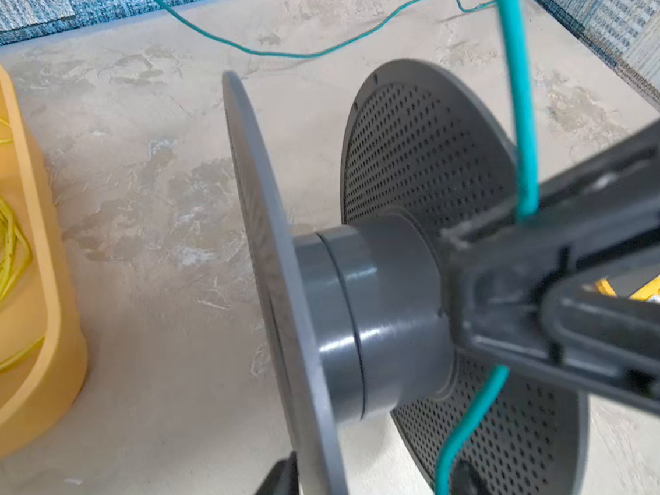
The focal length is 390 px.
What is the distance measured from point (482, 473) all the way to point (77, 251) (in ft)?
0.938

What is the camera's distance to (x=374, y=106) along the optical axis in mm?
161

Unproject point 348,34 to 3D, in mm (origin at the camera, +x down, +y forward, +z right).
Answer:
(-218, 437, 22)

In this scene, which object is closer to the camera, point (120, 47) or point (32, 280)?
point (32, 280)

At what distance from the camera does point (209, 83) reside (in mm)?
380

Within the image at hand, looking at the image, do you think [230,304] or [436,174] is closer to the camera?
[436,174]

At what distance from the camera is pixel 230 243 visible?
30.6 cm

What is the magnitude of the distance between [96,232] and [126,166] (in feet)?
0.186

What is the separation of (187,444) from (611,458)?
28.7 centimetres

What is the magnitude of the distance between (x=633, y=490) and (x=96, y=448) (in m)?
0.347

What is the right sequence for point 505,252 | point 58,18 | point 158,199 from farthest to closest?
point 58,18 > point 158,199 > point 505,252

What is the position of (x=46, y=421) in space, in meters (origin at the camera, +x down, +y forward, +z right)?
(0.088, 0.227, -0.150)

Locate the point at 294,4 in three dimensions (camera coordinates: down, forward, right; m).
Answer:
(-0.251, 0.449, -0.036)

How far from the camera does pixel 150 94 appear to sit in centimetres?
36.6

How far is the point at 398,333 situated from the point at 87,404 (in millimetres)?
210

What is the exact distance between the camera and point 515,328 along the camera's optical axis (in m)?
0.057

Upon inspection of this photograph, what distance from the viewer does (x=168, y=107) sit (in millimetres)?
361

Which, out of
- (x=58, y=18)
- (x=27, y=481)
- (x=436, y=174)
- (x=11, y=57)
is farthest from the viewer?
(x=58, y=18)

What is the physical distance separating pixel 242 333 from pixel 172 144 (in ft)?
0.544

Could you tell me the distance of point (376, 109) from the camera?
6.35 inches

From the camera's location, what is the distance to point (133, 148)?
13.25 inches

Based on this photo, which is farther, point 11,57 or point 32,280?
point 11,57

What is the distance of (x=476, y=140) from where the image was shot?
0.110 meters
